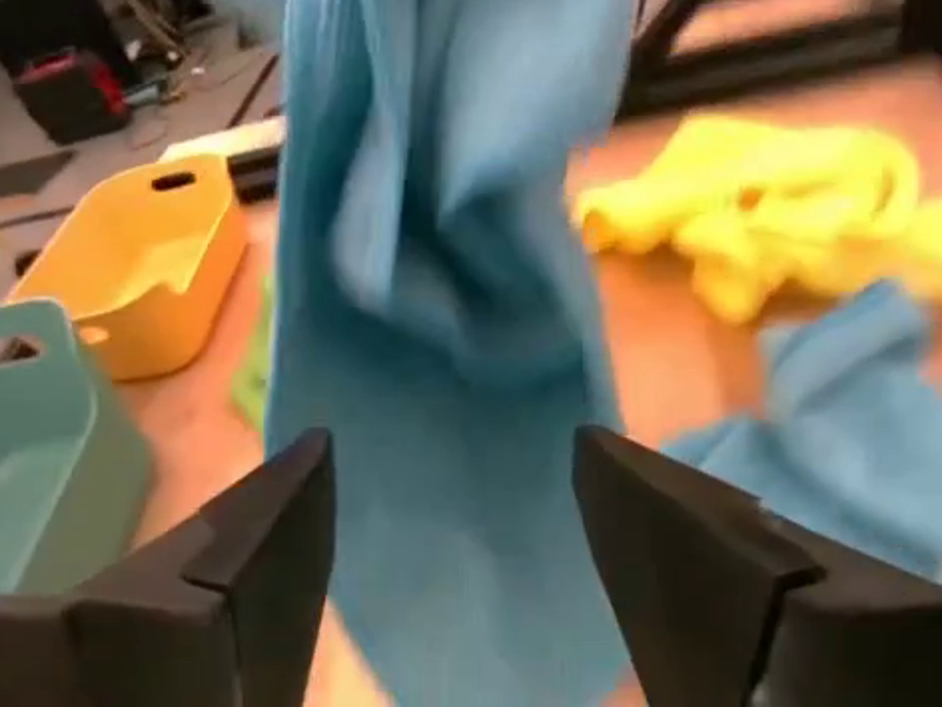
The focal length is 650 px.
* **the blue towel at (x=867, y=460) vs the yellow towel at (x=779, y=204) gripper proximity:** The blue towel
